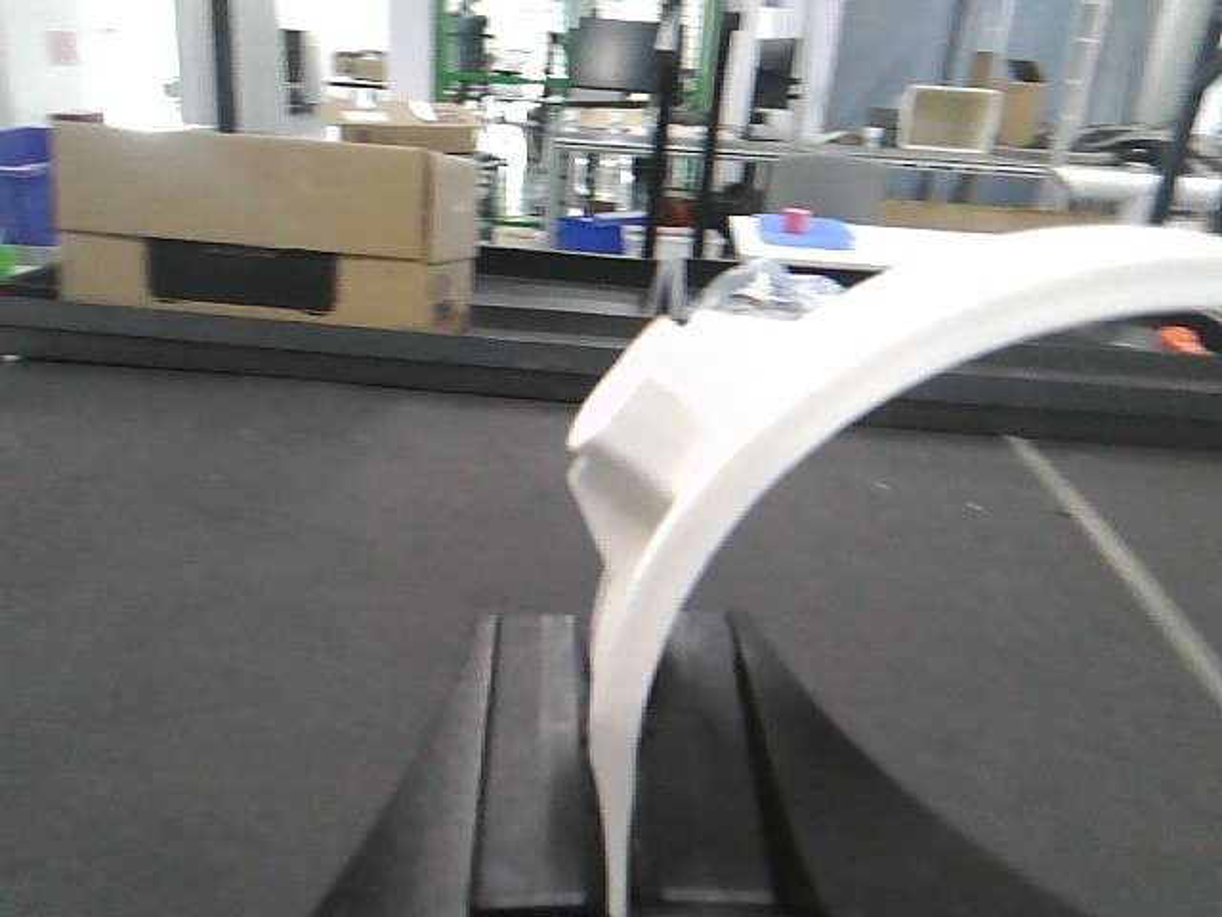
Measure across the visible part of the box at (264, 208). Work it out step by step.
Actual size: about 21.9 cm
Edge pixels: (255, 315), (270, 138)
Apparent size = sqrt((270 - 255)^2 + (315 - 138)^2) = 178 px
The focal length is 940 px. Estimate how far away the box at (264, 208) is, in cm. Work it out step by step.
Distance from the camera = focal length * actual size / apparent size = 940 * 21.9 / 178 = 115.7 cm
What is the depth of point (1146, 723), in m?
0.669
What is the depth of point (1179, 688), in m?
0.709
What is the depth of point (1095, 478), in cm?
104.9
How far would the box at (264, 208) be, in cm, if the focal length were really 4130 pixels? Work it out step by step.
Distance from the camera = focal length * actual size / apparent size = 4130 * 21.9 / 178 = 508.1 cm
